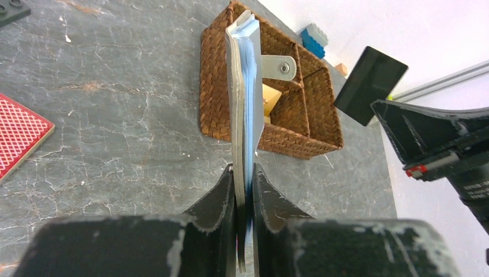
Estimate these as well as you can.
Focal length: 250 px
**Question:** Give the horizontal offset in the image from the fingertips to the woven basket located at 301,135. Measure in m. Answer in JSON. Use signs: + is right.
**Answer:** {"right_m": 0.082}

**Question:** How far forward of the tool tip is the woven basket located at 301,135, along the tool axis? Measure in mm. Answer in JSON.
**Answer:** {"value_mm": 160}

